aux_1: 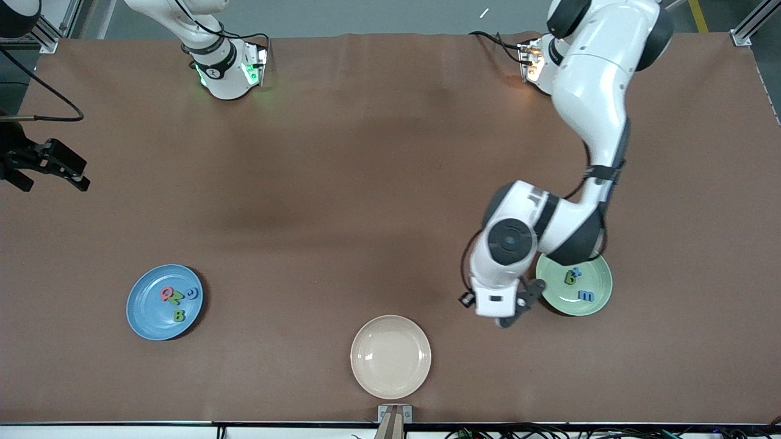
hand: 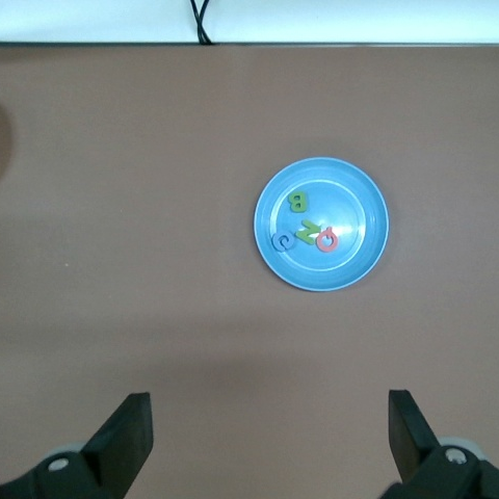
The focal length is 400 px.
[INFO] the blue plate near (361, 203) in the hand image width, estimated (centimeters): 19.8
